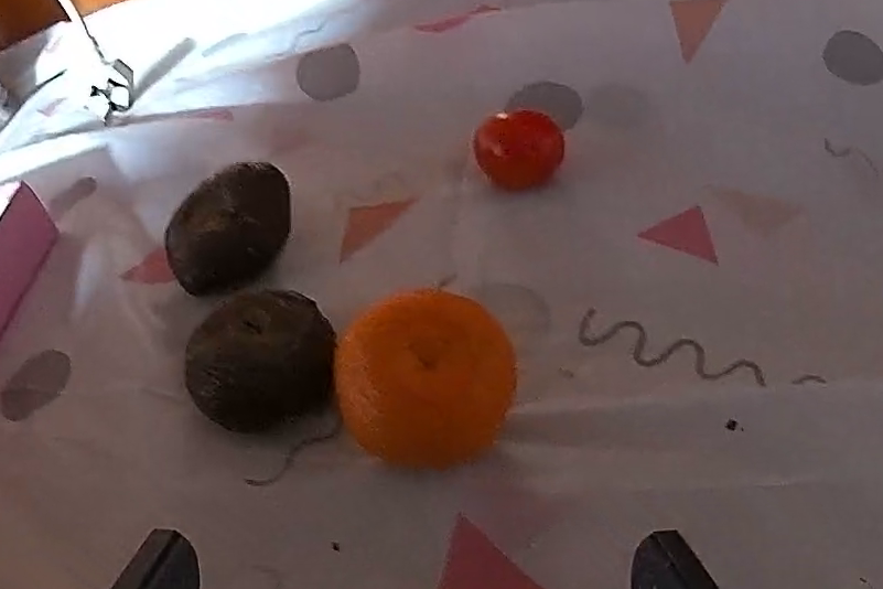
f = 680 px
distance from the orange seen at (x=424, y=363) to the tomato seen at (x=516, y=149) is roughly 4.1 inches
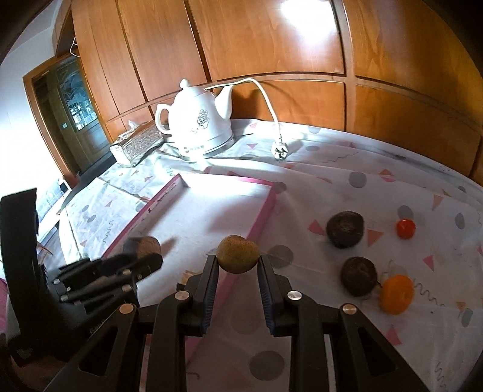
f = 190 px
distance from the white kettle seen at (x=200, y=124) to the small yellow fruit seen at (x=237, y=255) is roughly 13.5 inches
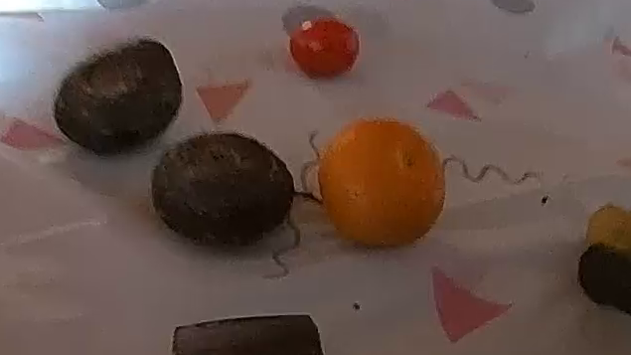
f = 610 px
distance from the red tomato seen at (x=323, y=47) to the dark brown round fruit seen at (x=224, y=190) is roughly 4.5 inches
